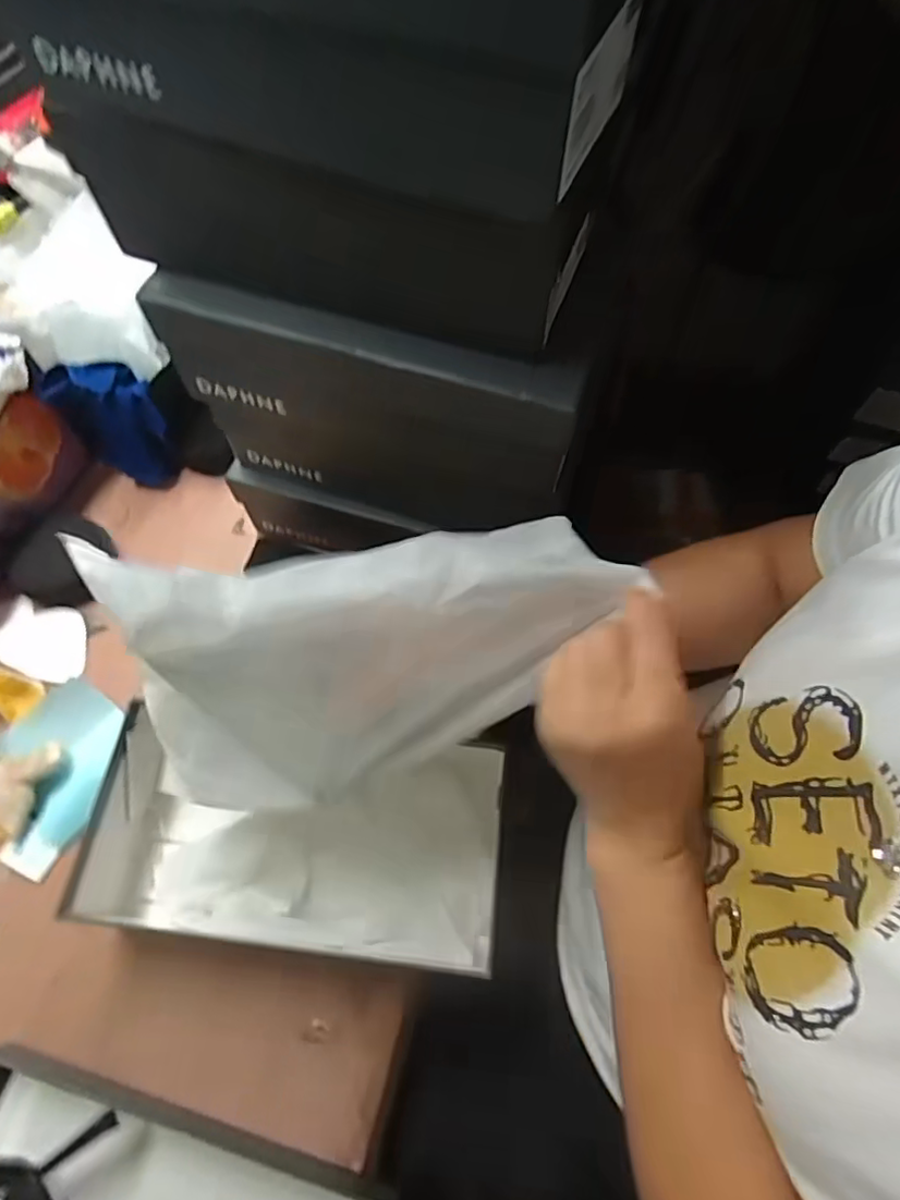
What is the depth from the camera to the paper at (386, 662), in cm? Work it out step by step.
Edge pixels: (85, 588), (642, 572)
Actual size across the view: about 33.3 cm
Apparent size = sqrt((642 - 85)^2 + (588 - 572)^2) = 557 px
Focal length: about 620 px
Distance from the camera = focal length * actual size / apparent size = 620 * 33.3 / 557 = 37.1 cm
